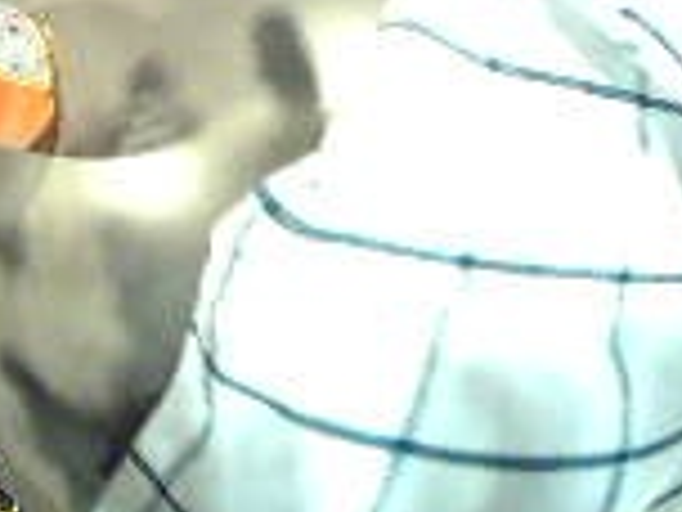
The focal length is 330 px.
> How far is the surface at (581,11) from the surface at (446,348)? Answer in a sentence.
The segment joining the surface at (581,11) and the surface at (446,348) has a length of 10 cm.
> Depth to the surface at (307,213), please. Answer in a sentence.
The surface at (307,213) lies at roughly 8 cm from the camera.
> What's the depth of the surface at (545,24) in this frame? Answer in a sentence.
The range from the camera to the surface at (545,24) is 8 cm.
> If you measured straight from the surface at (329,321) to the surface at (558,181) with a ruler, what would you get? Answer in a sentence.
A straight line from the surface at (329,321) to the surface at (558,181) would be 7 cm long.
